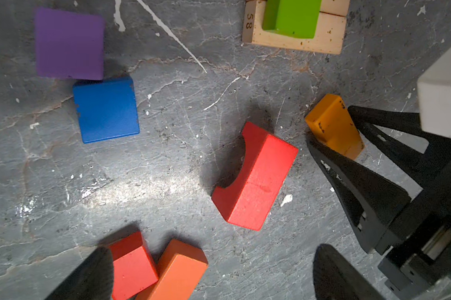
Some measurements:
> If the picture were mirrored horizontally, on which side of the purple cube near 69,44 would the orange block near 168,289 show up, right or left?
left
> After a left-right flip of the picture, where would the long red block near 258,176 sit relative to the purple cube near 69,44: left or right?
left
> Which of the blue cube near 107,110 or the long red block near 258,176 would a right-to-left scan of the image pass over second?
the blue cube
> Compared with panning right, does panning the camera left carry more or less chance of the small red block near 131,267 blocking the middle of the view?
more
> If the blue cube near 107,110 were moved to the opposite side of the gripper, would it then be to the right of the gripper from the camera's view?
yes
